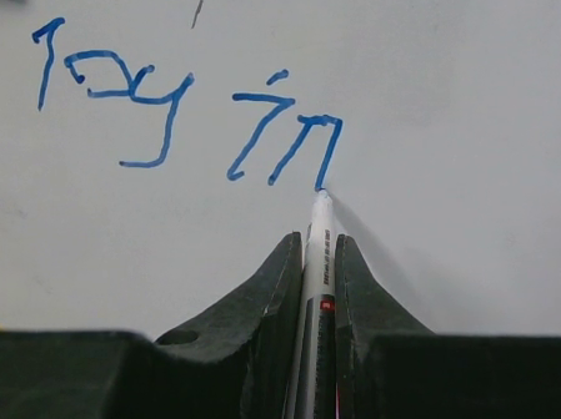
> Figure out whether pixel 104,266 or pixel 460,84 is nearer the camera. Use a full sentence.
Of pixel 104,266 and pixel 460,84, the one nearer the lens is pixel 460,84.
> What is the depth value of pixel 23,54? Use a full sentence.
From where the picture was taken, pixel 23,54 is about 206 millimetres away.
> Depth-wise, which is further back, pixel 88,238 or pixel 550,297? Use a full sentence.
Of the two, pixel 88,238 and pixel 550,297, the farther is pixel 88,238.
